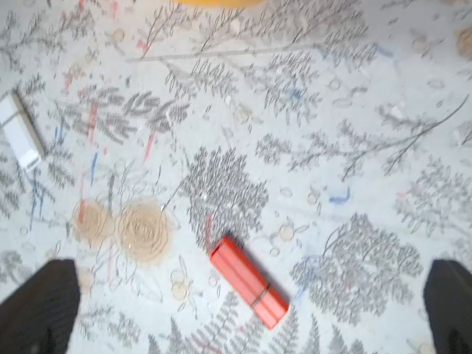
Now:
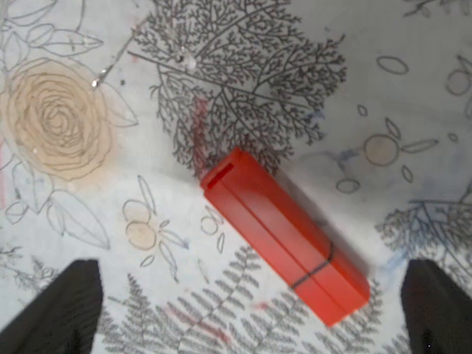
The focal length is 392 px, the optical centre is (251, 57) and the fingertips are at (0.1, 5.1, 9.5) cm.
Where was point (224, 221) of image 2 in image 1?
[220, 275]
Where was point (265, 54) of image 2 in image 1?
[235, 190]
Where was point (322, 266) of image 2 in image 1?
[263, 292]
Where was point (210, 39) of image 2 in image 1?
[213, 184]
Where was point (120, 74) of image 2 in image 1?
[173, 203]
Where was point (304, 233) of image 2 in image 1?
[256, 276]
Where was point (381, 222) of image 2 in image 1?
[291, 270]
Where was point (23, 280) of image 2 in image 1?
[112, 329]
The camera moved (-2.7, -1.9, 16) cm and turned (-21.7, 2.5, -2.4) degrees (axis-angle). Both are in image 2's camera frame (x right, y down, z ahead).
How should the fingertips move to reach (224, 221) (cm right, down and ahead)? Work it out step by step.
In image 1: (220, 275)
Lens distortion: small, but non-square pixels can throw off triangulation
Depth ≈ 12.3 cm
Right of the camera ≈ -0.8 cm
Down from the camera ≈ 4.8 cm
From the fingertips = (right, down, depth) − fingertips = (-0.8, 4.8, 12.3) − (0.1, 5.1, 9.5) = (-0.9, -0.3, 2.8) cm
Between the fingers? no
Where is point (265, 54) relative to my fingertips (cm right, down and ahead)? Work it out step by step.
In image 1: (235, 190)
Lens distortion: small
With the camera's turn undone = (235, 190) rotated by (21.7, -2.5, 2.4) degrees = (217, 36)
Parallax in x = 217 − 265 = -48 px
Pixels from centre = 217 − 251 = -34 px
Depth = (focal length × move right − pixels from centre × move ahead) ÷ parallax = (392 × (-2.7) − (-34) × 16) ÷ (-48) = (-1058.4 − (-544)) ÷ (-48) = -514.4 ÷ (-48) = 10.7 cm
Right of the camera = (x − centre x) × depth ÷ focal length = (265 − 251) × 10.7 ÷ 392 = 0.4 cm
Down from the camera = (y − centre y) × depth ÷ focal length = (54 − 57) × 10.7 ÷ 392 = -0.1 cm
From the fingertips = (right, down, depth) − fingertips = (0.4, -0.1, 10.7) − (0.1, 5.1, 9.5) = (0.3, -5.2, 1.2) cm
Between the fingers? no
